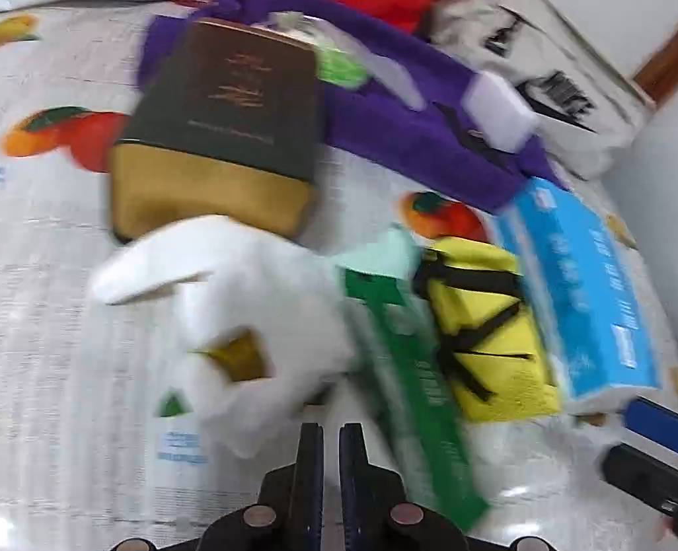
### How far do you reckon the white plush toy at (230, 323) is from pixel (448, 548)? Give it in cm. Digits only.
10.1

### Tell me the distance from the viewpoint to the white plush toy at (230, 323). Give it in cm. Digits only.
13.7

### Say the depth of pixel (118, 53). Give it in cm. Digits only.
23.3

